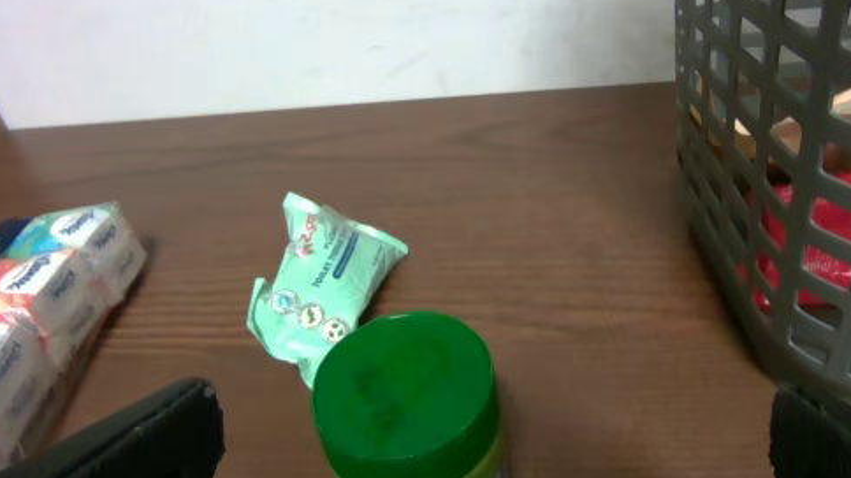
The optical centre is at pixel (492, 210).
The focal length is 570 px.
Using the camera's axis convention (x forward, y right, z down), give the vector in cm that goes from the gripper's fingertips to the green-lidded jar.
[10.8, -3.0, 2.9]
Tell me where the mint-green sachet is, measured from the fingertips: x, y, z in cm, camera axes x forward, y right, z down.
[24.1, -8.7, -0.7]
